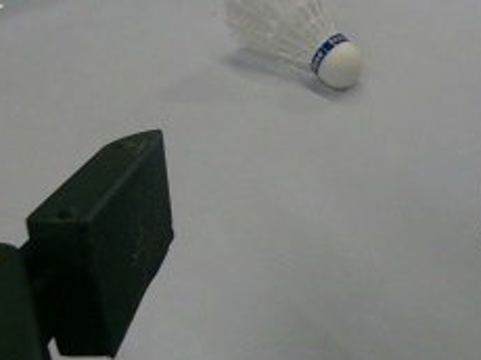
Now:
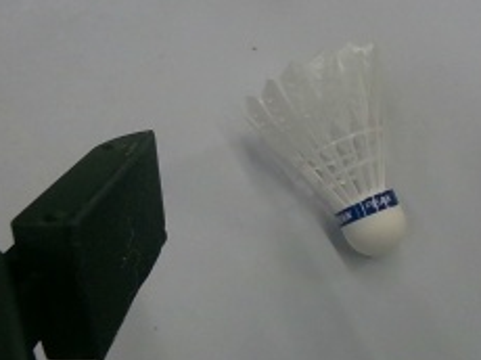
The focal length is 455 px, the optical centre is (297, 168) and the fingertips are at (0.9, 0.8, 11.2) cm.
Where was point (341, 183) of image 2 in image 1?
[307, 37]
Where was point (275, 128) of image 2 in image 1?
[250, 18]
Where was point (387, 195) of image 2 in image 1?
[339, 36]
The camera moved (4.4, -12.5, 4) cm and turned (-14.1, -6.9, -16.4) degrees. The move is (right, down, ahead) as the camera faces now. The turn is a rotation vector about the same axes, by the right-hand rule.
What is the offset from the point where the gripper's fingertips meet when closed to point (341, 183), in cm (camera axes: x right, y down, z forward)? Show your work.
Match in image 1: (307, 37)
Lens distortion: small
Corrected for the turn = (307, 37) rotated by (14.1, 6.9, 16.4) degrees = (425, -80)
Parallax in y = -80 - 183 = -263 px
Pixels from centre = -80 - 168 = -248 px
Depth = (focal length * move down - pixels from centre * move ahead) / parallax = (455 * (-12.5) - (-248) * 4) / (-263) = (-5687.5 - (-992)) / (-263) = -4695.5 / (-263) = 17.9 cm
Right of the camera = (x - centre x) * depth / focal length = (341 - 297) * 17.9 / 455 = 1.7 cm
Down from the camera = (y - centre y) * depth / focal length = (183 - 168) * 17.9 / 455 = 0.6 cm
Offset = (right, down, depth) - fingertips = (1.7, 0.6, 17.9) - (0.9, 0.8, 11.2) = (0.8, -0.2, 6.7) cm
Between the fingers? no
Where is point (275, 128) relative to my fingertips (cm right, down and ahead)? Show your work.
Match in image 1: (250, 18)
Lens distortion: small
Corrected for the turn = (250, 18) rotated by (14.1, 6.9, 16.4) degrees = (369, -119)
Parallax in y = -119 - 128 = -247 px
Pixels from centre = -119 - 168 = -287 px
Depth = (focal length * move down - pixels from centre * move ahead) / parallax = (455 * (-12.5) - (-287) * 4) / (-247) = (-5687.5 - (-1148)) / (-247) = -4539.5 / (-247) = 18.4 cm
Right of the camera = (x - centre x) * depth / focal length = (275 - 297) * 18.4 / 455 = -0.9 cm
Down from the camera = (y - centre y) * depth / focal length = (128 - 168) * 18.4 / 455 = -1.6 cm
Offset = (right, down, depth) - fingertips = (-0.9, -1.6, 18.4) - (0.9, 0.8, 11.2) = (-1.8, -2.4, 7.2) cm
Between the fingers? no
